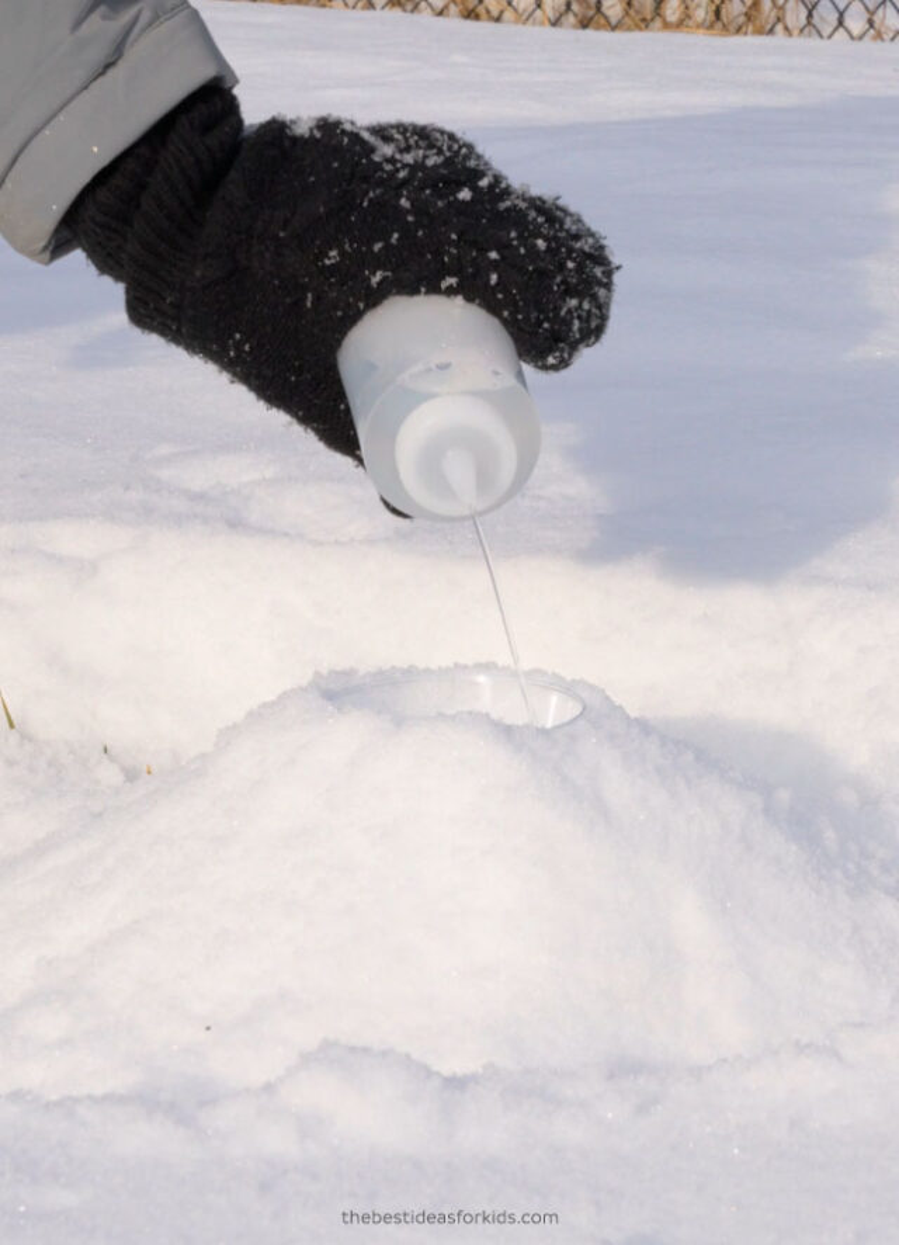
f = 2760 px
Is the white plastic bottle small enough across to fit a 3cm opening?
Nope.
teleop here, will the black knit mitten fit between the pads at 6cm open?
Nope.
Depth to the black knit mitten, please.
93.4cm.
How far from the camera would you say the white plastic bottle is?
93.3cm.
